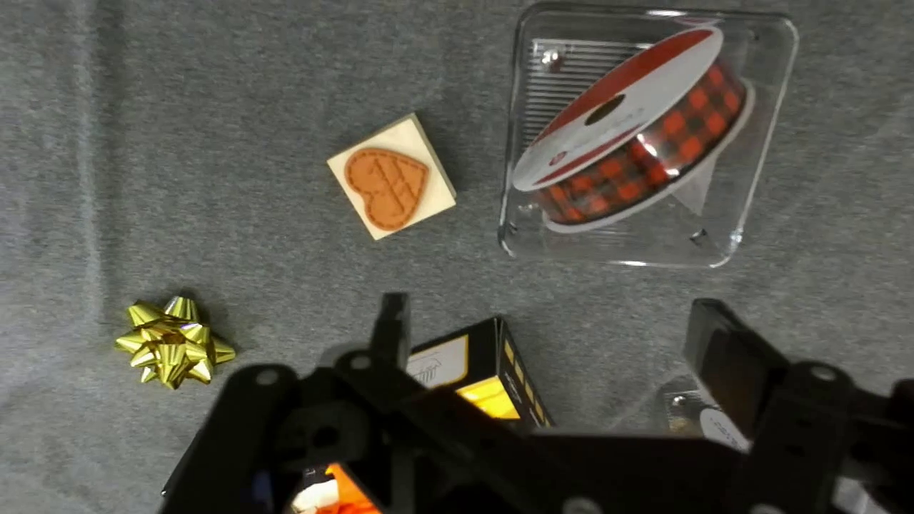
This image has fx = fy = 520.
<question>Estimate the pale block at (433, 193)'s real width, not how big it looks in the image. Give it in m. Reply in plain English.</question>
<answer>Edge to edge, the pale block at (433, 193) spans 0.053 m.</answer>
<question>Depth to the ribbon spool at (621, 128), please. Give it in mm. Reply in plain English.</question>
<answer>Along the camera's viewing axis, the ribbon spool at (621, 128) is 187 mm out.</answer>
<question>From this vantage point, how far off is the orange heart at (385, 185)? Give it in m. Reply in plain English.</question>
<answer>Measured from the camera, the orange heart at (385, 185) is 0.273 m away.</answer>
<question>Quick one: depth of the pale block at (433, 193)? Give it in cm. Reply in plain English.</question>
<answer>The z-distance from the camera to the pale block at (433, 193) is 27.9 cm.</answer>
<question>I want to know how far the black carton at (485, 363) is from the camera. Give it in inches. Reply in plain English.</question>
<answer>The camera sees the black carton at (485, 363) at a depth of 11.4 in.</answer>
